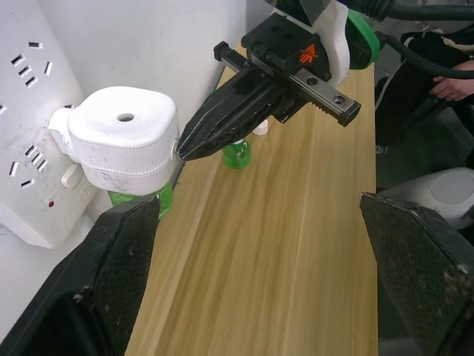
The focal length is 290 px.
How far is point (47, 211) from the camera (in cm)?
17.2
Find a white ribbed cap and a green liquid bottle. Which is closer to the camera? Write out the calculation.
White ribbed cap: at (124, 133), depth ≈ 14.7 cm
Green liquid bottle: at (238, 153), depth ≈ 40.7 cm
Comparison: 14.7 < 40.7
Answer: white ribbed cap
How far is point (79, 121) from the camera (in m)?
0.151
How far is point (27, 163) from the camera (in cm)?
15.1
